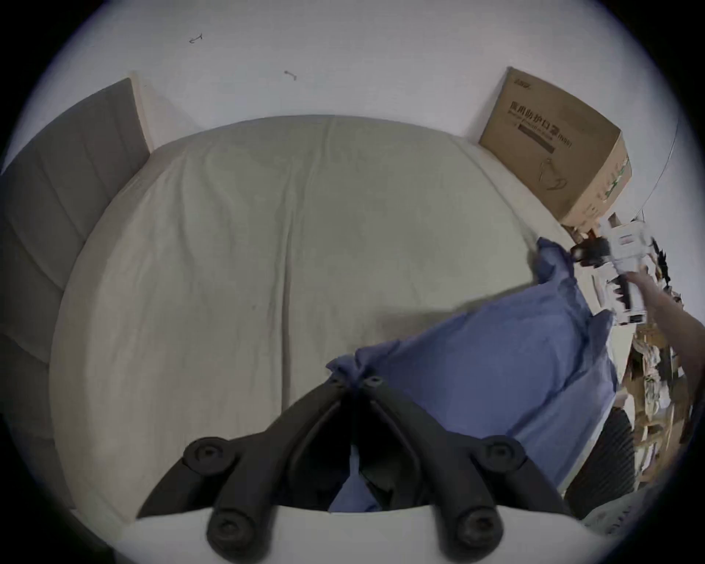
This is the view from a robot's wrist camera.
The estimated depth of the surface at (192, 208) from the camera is 0.274 m.
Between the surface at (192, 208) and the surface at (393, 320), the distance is 0.363 m.
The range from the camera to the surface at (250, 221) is 0.270 m.
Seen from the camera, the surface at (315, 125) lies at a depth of 0.529 m.
